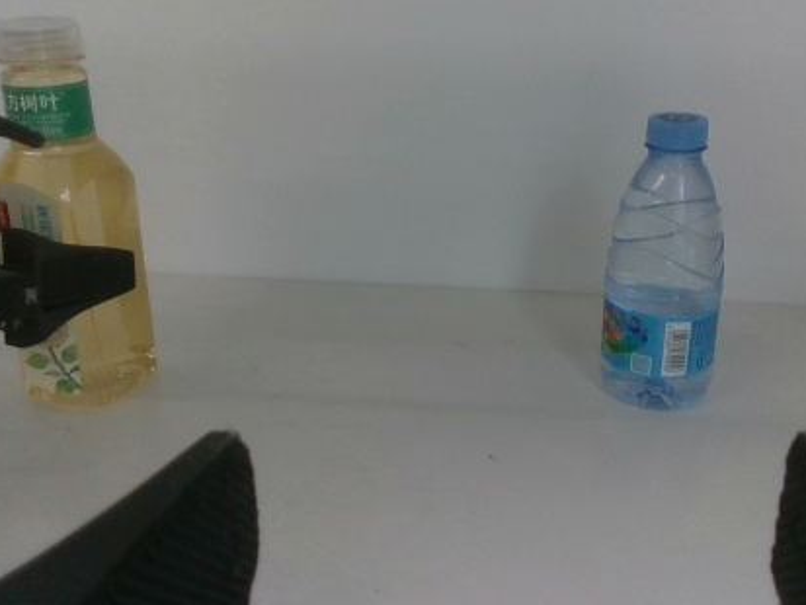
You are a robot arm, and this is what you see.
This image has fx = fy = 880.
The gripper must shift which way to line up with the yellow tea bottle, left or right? Left
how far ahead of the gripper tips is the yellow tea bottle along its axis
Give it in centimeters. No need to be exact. 32 centimeters
